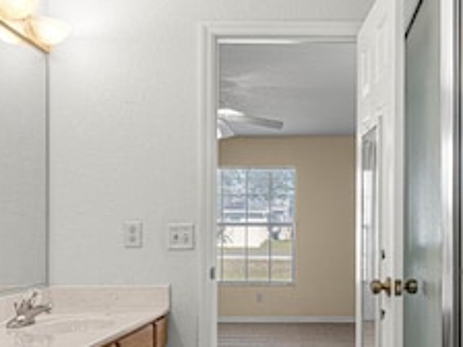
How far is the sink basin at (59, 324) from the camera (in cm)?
261.9
